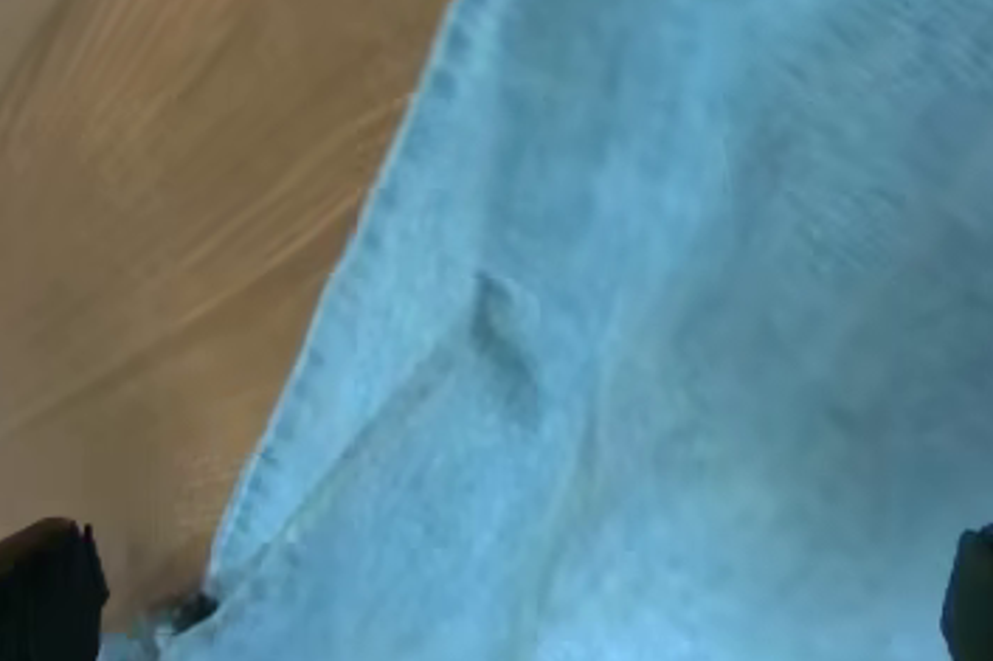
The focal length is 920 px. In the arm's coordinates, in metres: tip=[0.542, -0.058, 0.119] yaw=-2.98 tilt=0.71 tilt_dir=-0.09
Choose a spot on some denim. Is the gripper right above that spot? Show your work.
Denim: at (814, 240)
Where the gripper would land: (912, 283)
Offset right in the image: about -0.021 m
Offset up in the image: about 0.006 m
Image right, in the arm's axes = (cos(yaw), sin(yaw)) = (cos(-2.98), sin(-2.98)) = (-0.987, -0.161)
Image up, in the arm's axes = (-sin(yaw), cos(yaw)) = (0.161, -0.987)
Move = offset right * image right + offset up * image up = -0.021 * (-0.987, -0.161) + 0.006 * (0.161, -0.987) = (0.022, -0.003) m
New position = tip + move = (0.542, -0.058) + (0.022, -0.003) = (0.564, -0.061) m
Distance to move = sqrt(0.022^2 + (-0.003)^2) = 0.022 m
Lined up (within 0.02 m)? 0.022 >= 0.02, so no
